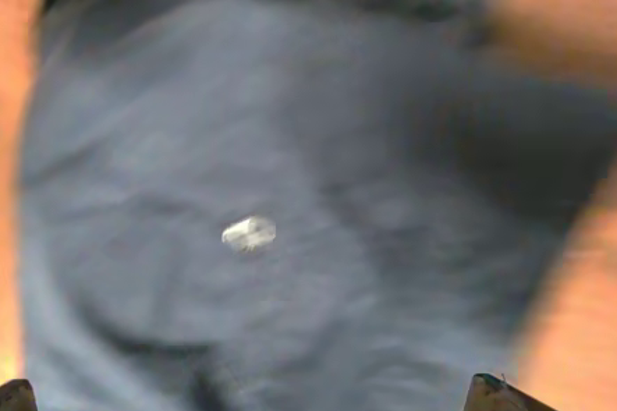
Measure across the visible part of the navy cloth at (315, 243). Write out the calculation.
Physical span ≈ 30.2 cm
Endpoints: (22, 163), (529, 303)
Span in pixels = √((529 − 22)² + (303 − 163)²) = 526 px
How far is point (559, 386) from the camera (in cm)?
19.4
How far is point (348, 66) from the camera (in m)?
0.224
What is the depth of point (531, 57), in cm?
19.7
